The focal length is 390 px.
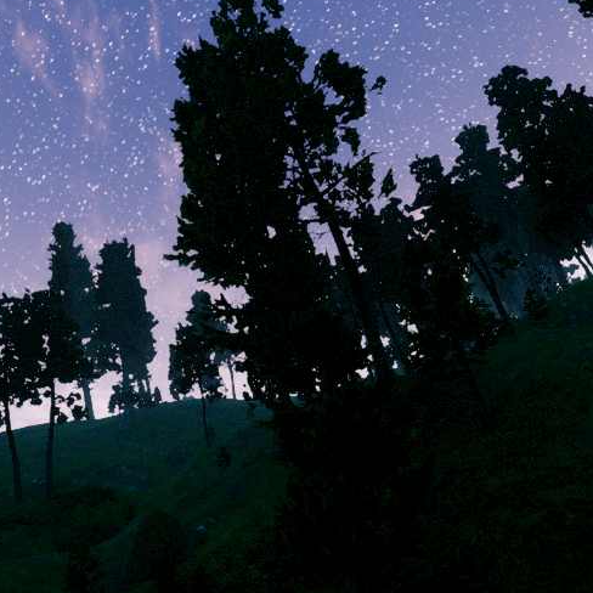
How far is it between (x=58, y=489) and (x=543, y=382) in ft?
245

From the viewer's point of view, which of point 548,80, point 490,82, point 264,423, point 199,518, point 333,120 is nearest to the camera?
point 264,423

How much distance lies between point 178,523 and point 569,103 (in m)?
86.7

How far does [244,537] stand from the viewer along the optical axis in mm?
33094

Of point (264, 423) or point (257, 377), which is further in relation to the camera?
point (257, 377)

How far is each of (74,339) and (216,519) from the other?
4718cm

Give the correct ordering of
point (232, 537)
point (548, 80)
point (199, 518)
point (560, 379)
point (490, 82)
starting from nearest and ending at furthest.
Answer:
point (560, 379) → point (232, 537) → point (199, 518) → point (548, 80) → point (490, 82)

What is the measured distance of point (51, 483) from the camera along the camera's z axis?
61838 mm

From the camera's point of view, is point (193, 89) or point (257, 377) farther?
point (193, 89)

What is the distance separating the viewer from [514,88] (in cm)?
7330

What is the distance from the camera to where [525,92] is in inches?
2756

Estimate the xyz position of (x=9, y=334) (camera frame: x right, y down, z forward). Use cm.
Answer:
(-4997, 696, 6822)

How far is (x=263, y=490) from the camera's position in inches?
1715

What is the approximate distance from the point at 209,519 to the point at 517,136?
8088cm

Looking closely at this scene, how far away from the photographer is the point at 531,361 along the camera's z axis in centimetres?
3650

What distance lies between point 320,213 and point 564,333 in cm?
3126

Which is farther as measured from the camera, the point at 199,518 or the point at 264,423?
the point at 199,518

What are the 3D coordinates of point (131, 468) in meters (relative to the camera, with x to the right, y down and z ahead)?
(-30.40, 31.93, 69.70)

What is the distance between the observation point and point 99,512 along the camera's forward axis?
54879 mm

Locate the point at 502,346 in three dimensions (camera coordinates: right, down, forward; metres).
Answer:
(24.97, 6.27, 46.32)

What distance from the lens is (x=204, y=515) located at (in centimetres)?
3815

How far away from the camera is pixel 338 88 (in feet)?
137

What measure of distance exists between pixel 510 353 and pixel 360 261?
33.8 metres
